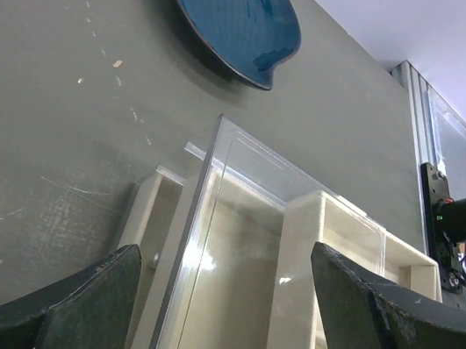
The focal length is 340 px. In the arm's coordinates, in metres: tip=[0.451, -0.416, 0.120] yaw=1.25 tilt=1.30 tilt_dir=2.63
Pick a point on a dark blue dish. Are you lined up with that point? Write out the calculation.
Dark blue dish: at (254, 33)
Going straight down, the gripper lands at: (142, 283)
Gap right in the image: about 0.088 m
Gap up in the image: about 0.260 m
Image right, in the arm's axes = (cos(yaw), sin(yaw)) = (cos(1.25), sin(1.25)) = (0.315, 0.949)
Image up, in the arm's axes = (-sin(yaw), cos(yaw)) = (-0.949, 0.315)
Move = gap right * image right + gap up * image up = 0.088 * (0.315, 0.949) + 0.260 * (-0.949, 0.315) = (-0.219, 0.165) m
Goal = tip + move = (0.451, -0.416) + (-0.219, 0.165) = (0.232, -0.251) m
Length of the move = sqrt((-0.219)^2 + 0.165^2) = 0.274 m
Lined up (within 0.02 m)? 0.274 >= 0.02, so no
